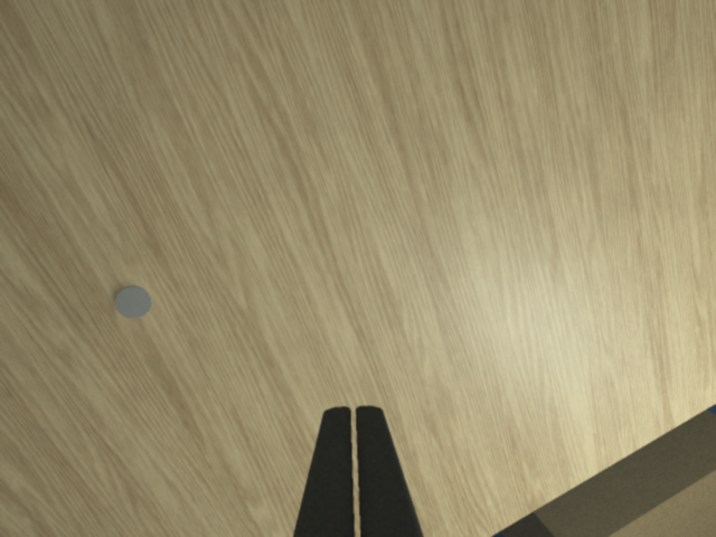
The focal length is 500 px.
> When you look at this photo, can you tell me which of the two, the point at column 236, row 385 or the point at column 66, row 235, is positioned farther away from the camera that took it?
point at column 236, row 385
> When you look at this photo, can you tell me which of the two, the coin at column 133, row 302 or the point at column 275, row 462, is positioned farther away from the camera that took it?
point at column 275, row 462
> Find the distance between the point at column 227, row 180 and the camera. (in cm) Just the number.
34.3
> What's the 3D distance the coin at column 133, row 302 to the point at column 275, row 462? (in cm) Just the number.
17.9
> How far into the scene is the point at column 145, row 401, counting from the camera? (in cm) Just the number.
36.9
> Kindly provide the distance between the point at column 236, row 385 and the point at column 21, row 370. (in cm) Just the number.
14.4
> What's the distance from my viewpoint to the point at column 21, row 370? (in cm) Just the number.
33.7
